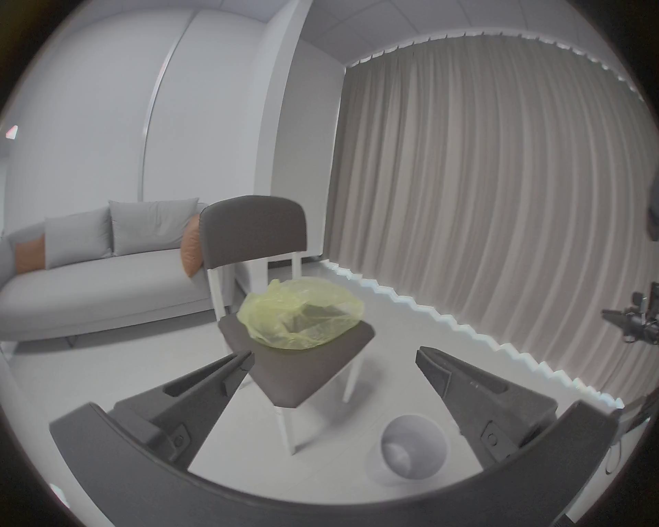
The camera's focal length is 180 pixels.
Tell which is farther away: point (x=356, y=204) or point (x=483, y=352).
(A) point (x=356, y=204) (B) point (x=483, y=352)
A
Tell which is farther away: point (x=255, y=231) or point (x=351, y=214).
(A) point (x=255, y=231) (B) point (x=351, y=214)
B
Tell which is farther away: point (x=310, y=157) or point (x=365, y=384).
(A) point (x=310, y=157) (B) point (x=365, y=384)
A
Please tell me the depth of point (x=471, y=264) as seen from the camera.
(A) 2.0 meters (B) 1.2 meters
B
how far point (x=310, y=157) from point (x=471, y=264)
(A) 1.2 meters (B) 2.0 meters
B
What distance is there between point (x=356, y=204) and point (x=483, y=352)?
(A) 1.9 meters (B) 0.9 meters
A
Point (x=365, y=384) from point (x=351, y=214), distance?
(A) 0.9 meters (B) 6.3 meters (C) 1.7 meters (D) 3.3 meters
C
